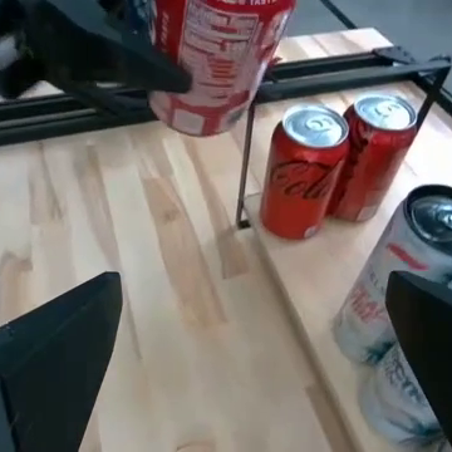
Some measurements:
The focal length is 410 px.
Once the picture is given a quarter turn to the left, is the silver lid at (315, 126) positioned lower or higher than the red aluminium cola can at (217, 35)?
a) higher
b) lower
a

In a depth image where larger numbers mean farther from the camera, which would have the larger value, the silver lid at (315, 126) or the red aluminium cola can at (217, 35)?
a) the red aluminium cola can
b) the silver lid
b

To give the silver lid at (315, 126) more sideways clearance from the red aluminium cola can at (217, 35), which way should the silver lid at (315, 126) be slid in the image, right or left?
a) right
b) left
a

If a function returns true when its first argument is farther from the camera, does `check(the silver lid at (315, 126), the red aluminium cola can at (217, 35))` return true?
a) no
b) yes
b

